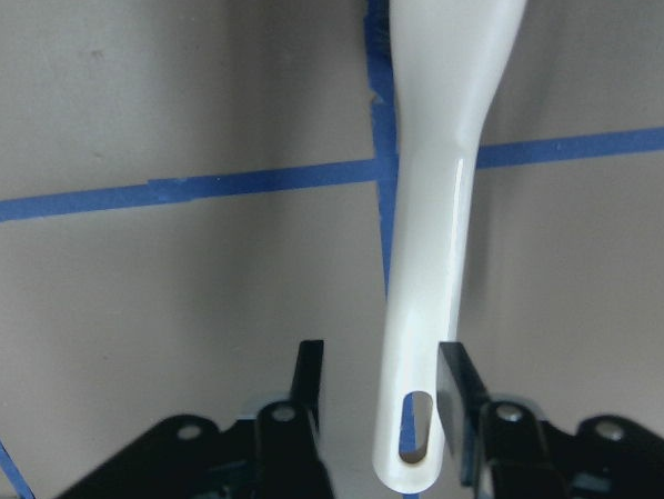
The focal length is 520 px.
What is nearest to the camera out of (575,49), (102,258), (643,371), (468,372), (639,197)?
(468,372)

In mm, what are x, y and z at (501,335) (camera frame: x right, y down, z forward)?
(86, 43, 261)

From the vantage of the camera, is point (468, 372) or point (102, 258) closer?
point (468, 372)

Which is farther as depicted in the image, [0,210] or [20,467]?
[20,467]

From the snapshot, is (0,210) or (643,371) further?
(643,371)

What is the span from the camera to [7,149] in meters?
0.219

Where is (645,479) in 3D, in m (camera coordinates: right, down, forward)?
(0.056, 0.041, 0.092)

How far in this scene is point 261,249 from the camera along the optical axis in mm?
240

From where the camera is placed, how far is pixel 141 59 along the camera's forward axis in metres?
0.200

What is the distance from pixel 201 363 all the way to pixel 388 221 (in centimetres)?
12.6

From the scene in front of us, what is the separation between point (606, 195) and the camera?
22.3cm

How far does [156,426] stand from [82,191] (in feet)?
0.503

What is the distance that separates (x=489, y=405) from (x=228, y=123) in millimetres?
150

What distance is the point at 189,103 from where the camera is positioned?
0.683ft

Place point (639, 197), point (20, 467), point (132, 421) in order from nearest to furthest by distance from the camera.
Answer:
point (639, 197) < point (132, 421) < point (20, 467)

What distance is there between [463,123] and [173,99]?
0.119 meters

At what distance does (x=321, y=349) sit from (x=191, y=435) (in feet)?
0.182

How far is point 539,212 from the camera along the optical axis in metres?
0.228

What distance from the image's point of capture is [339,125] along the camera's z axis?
0.692 feet

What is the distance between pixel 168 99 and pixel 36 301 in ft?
0.415

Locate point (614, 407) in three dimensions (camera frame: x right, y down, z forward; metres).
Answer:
(0.157, 0.087, 0.284)

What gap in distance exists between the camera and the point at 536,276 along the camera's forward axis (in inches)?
9.61

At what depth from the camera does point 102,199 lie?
230mm
